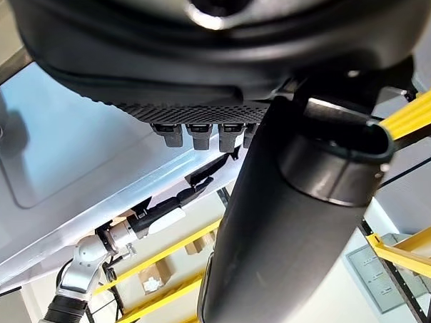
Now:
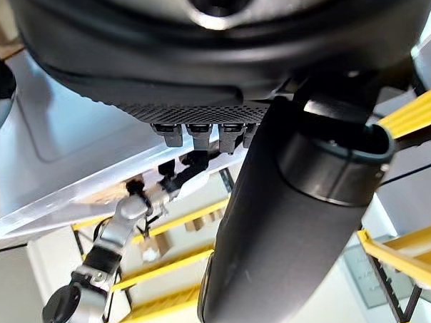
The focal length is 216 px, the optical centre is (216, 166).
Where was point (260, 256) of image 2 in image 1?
on the gripper
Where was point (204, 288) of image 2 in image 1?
on the gripper
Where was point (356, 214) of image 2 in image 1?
on the gripper
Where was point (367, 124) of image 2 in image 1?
on the gripper
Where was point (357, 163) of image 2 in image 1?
on the gripper
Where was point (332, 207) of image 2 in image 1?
on the gripper
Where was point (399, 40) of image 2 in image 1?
on the gripper
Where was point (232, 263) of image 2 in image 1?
on the gripper
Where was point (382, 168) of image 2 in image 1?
on the gripper
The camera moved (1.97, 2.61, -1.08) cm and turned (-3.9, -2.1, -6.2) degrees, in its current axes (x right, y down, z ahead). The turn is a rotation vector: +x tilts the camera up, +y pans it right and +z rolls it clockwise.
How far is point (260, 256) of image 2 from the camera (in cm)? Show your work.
In image 1: it moves with the camera, so can't triangulate
Depth ≈ 6.5 cm
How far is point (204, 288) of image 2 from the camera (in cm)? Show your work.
In image 1: it moves with the camera, so can't triangulate
Depth ≈ 9.2 cm
